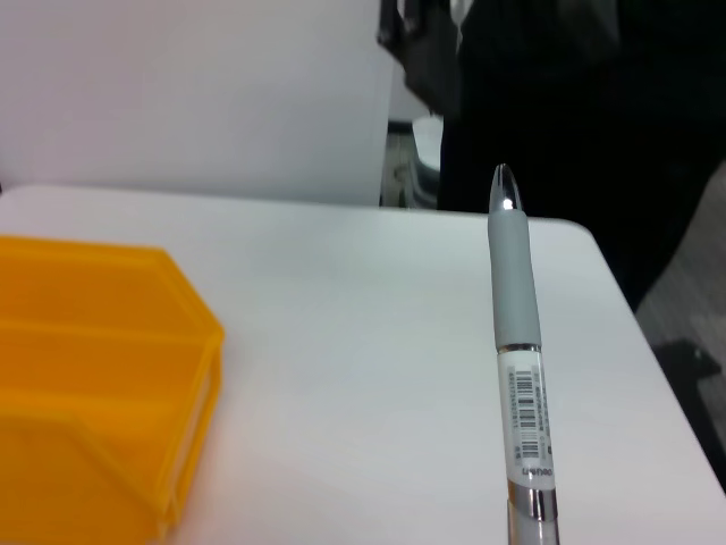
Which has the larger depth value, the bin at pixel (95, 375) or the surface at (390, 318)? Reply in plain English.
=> The surface at (390, 318) is the more distant one.
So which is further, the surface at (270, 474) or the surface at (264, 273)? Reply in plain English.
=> The surface at (264, 273) is more distant.
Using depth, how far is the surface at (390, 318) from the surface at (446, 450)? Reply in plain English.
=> They're about 16.1 centimetres apart.
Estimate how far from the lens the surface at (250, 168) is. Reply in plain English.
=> I'd say 71.0 centimetres.
